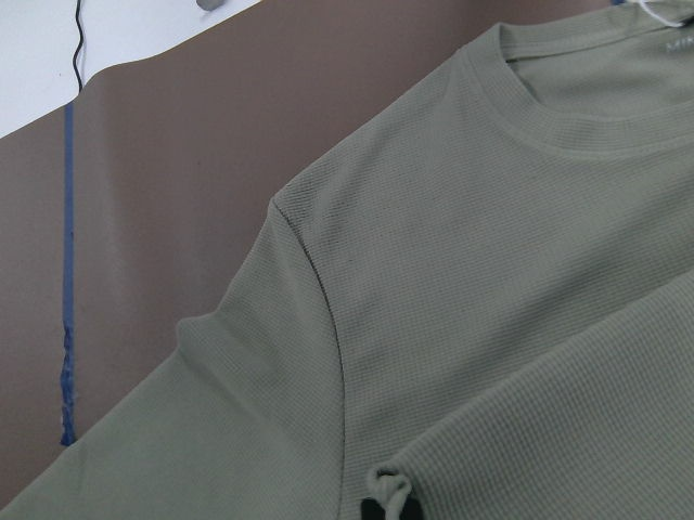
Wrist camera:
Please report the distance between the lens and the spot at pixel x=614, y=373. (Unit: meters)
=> 0.181 meters
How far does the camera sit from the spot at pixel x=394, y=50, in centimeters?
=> 32.1 centimeters
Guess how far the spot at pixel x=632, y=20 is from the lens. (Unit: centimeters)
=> 26.8 centimeters
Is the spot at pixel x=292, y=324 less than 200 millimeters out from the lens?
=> nope
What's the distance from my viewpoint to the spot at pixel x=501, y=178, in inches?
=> 10.6 inches
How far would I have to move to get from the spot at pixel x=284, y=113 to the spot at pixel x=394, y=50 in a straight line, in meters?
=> 0.082 meters
